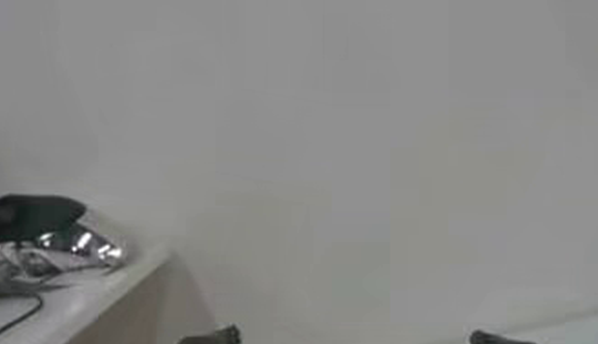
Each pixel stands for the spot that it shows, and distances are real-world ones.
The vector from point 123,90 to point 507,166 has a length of 46.4 cm.
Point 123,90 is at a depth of 74.1 cm.
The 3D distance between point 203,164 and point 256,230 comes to 10.2 cm.
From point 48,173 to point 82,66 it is 14.6 cm.
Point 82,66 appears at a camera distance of 74.6 cm.
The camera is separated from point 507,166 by 67.1 cm.
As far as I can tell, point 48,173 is 78.0 cm from the camera.
